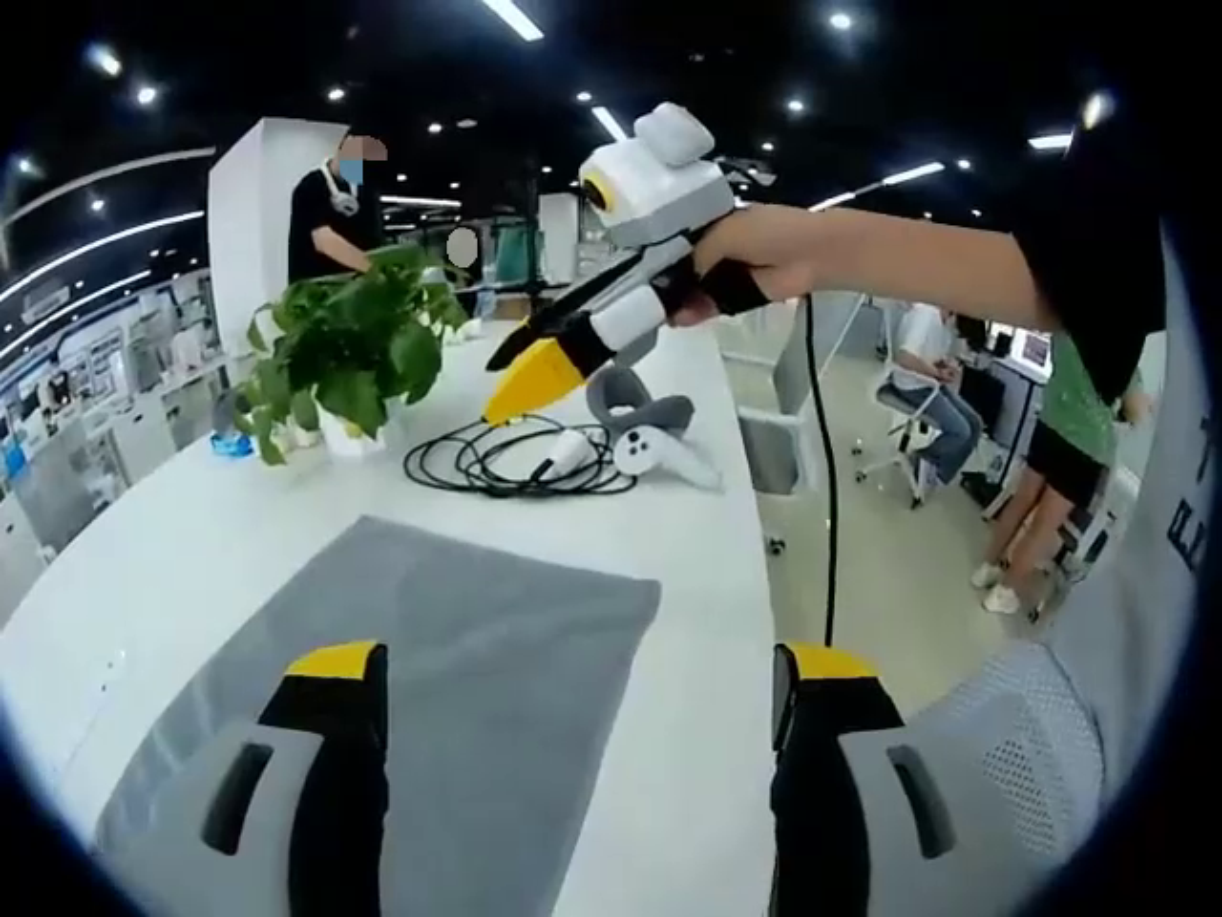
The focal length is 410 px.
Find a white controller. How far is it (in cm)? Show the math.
Pixel: (646, 447)
Edges: (616, 446), (706, 462)
Size in the image = √((706 − 616)² + (462 − 446)²) = 91 px
Actual size ≈ 11.0 cm
Distance from the camera = focal length × actual size / size in the image = 410 × 11.0 / 91 = 49.6 cm
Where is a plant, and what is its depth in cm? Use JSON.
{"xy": [358, 344], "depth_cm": 41.9}
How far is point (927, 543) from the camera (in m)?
1.480
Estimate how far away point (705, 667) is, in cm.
26.1
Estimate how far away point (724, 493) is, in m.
0.462
